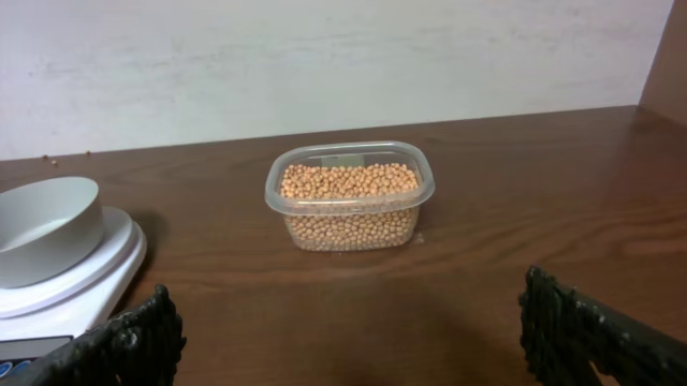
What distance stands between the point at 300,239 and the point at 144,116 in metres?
0.415

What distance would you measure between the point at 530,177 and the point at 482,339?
0.258 metres

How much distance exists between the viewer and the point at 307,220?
0.321 meters

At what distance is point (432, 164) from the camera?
1.600 feet

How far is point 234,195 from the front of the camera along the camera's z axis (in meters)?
0.459

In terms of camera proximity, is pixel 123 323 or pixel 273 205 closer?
pixel 123 323

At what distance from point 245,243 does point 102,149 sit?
0.421m

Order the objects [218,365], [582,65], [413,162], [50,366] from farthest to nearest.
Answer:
[582,65] > [413,162] > [218,365] > [50,366]

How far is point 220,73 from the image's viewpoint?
553mm

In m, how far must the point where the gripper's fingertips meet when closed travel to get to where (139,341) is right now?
0.049

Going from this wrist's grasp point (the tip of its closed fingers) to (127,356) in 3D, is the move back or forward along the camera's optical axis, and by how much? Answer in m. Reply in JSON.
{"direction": "back", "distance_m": 0.019}

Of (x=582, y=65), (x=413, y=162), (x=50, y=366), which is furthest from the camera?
(x=582, y=65)

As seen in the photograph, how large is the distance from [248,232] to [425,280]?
199 mm

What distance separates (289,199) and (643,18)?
627 mm

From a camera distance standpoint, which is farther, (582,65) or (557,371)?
(582,65)

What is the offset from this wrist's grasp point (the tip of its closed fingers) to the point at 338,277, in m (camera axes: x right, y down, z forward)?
(-0.001, 0.045, 0.228)

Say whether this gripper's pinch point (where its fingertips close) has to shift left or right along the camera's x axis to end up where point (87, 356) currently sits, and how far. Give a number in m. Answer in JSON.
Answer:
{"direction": "left", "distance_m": 0.049}

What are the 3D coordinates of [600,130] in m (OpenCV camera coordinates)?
(0.406, -0.095, 0.538)

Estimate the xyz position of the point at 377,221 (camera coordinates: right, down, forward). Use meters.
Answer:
(0.034, 0.028, 0.320)

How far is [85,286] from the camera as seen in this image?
0.977ft

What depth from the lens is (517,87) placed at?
23.01 inches

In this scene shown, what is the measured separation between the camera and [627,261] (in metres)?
0.312

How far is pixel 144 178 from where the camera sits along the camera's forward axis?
0.519m

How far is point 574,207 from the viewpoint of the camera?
382 mm

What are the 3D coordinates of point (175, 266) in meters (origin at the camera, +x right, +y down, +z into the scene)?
(-0.168, 0.077, 0.353)

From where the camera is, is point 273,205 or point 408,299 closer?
point 408,299

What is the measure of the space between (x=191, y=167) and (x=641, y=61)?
74.9 cm
